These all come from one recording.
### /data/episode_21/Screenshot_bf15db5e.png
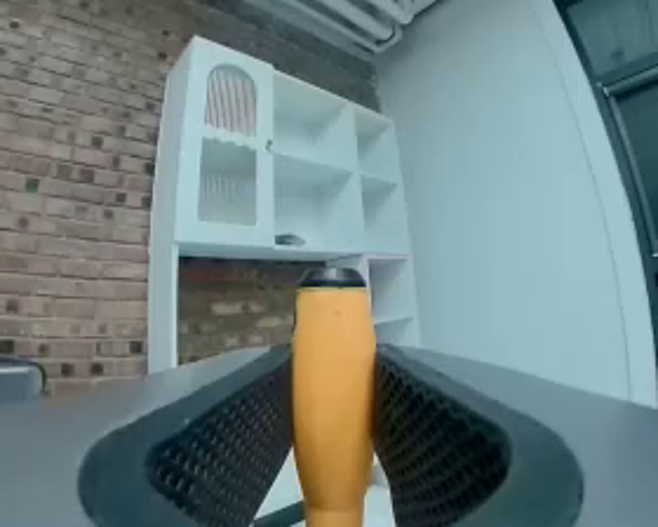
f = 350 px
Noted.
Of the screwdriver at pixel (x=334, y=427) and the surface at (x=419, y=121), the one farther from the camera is the surface at (x=419, y=121).
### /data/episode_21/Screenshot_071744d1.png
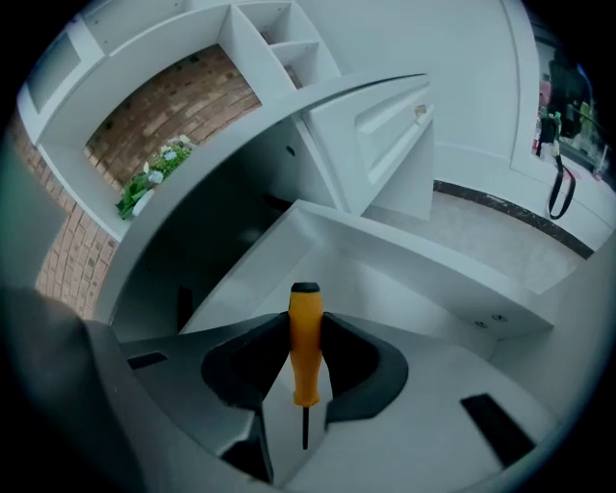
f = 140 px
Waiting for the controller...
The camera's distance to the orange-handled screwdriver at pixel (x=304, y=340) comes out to 0.09 meters.
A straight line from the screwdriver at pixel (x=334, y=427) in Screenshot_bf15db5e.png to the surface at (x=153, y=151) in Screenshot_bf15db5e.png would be 1.27 meters long.
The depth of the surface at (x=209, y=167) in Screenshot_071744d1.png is 0.08 meters.
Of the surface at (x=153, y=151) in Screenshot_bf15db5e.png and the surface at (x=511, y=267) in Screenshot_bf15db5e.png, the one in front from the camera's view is the surface at (x=153, y=151) in Screenshot_bf15db5e.png.
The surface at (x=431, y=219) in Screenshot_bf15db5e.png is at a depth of 1.76 meters.
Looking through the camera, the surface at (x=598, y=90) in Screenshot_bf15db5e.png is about 1.29 meters away.
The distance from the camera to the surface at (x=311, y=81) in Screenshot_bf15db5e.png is 1.67 meters.
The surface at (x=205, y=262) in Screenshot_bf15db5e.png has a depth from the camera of 1.24 meters.
